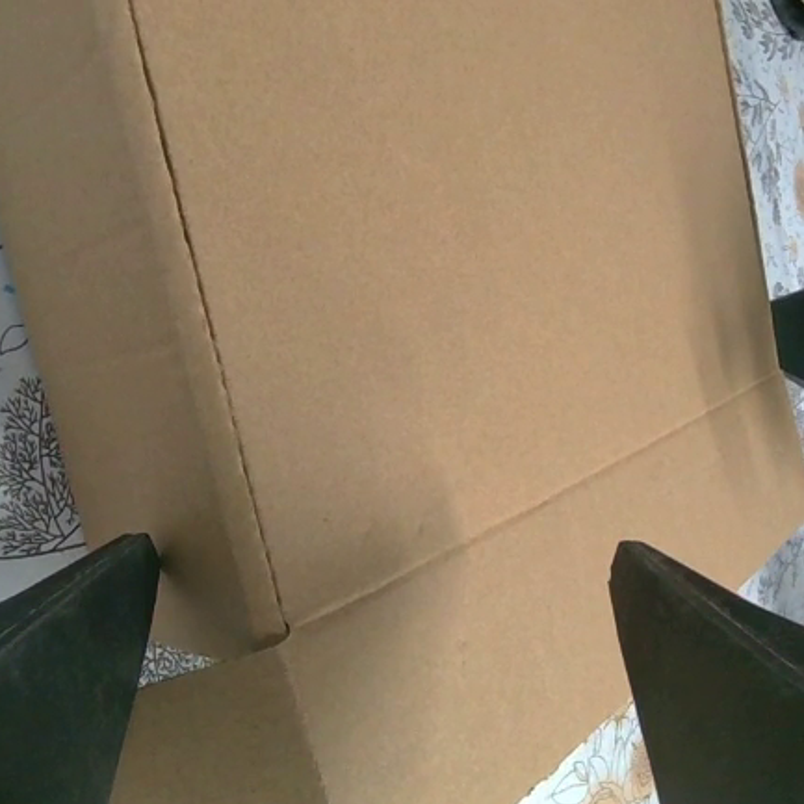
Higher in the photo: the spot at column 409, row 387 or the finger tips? the spot at column 409, row 387
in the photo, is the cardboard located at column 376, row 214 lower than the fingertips no
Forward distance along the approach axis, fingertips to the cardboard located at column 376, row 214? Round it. approximately 6 centimetres
